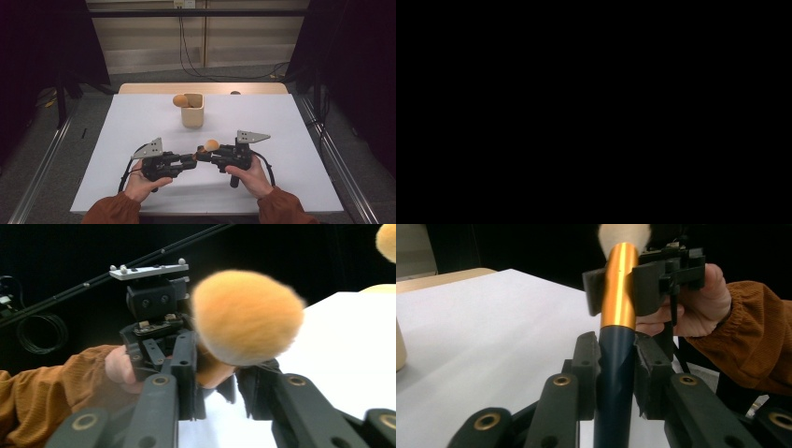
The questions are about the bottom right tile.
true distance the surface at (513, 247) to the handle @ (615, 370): 122cm.
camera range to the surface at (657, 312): 19cm.
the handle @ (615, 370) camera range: 8cm.
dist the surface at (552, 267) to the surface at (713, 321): 97cm.
